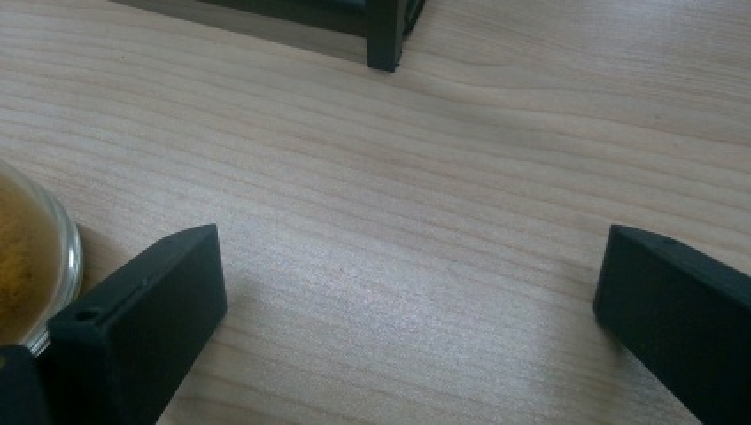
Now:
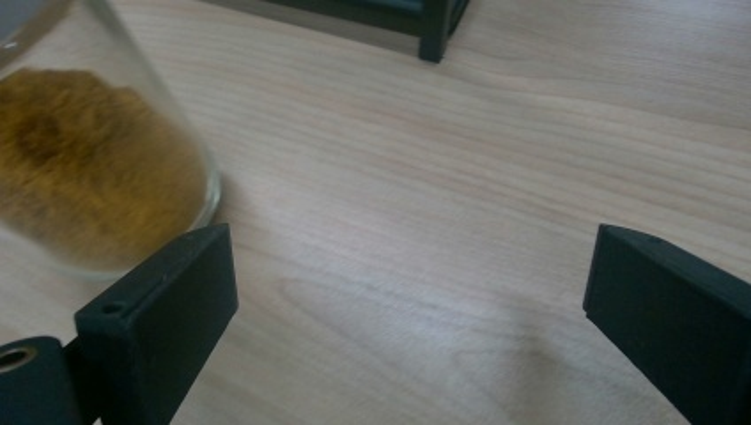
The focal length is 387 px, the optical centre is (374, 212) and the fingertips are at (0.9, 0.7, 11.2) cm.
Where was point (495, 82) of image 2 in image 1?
[465, 95]
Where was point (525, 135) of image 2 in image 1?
[508, 165]
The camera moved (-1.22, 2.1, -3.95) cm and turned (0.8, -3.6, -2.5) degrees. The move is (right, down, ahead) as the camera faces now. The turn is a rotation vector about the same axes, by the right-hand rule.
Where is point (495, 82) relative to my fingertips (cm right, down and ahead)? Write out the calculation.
Same point in image 1: (465, 95)
Lens distortion: small
Without the rotation = (465, 95) rotated by (-0.8, 3.6, 2.5) degrees = (496, 104)
Shift in y = 104 - 82 = 22 px
Pixels from centre = 104 - 212 = -108 px
Depth = (focal length × move down - pixels from centre × move ahead) / shift = (387 × 2.1 - (-108) × (-3.95)) / 22 = (812.7 - 426.6) / 22 = 386.1 / 22 = 17.6 cm
Right of the camera = (x - centre x) × depth / focal length = (495 - 374) × 17.6 / 387 = 5.5 cm
Down from the camera = (y - centre y) × depth / focal length = (82 - 212) × 17.6 / 387 = -5.9 cm
From the fingertips = (right, down, depth) - fingertips = (5.5, -5.9, 17.6) - (0.9, 0.7, 11.2) = (4.6, -6.6, 6.4) cm
Would closing now pinch that exact spot? no
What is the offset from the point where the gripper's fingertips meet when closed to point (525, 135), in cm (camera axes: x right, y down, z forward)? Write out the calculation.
Same point in image 1: (508, 165)
Lens distortion: small
Without the rotation = (508, 165) rotated by (-0.8, 3.6, 2.5) degrees = (538, 176)
Shift in y = 176 - 135 = 41 px
Pixels from centre = 176 - 212 = -36 px
Depth = (focal length × move down - pixels from centre × move ahead) / shift = (387 × 2.1 - (-36) × (-3.95)) / 41 = (812.7 - 142.2) / 41 = 670.5 / 41 = 16.4 cm
Right of the camera = (x - centre x) × depth / focal length = (525 - 374) × 16.4 / 387 = 6.4 cm
Down from the camera = (y - centre y) × depth / focal length = (135 - 212) × 16.4 / 387 = -3.3 cm
From the fingertips = (right, down, depth) - fingertips = (6.4, -3.3, 16.4) - (0.9, 0.7, 11.2) = (5.5, -4.0, 5.2) cm
Would closing now pinch that exact spot? no
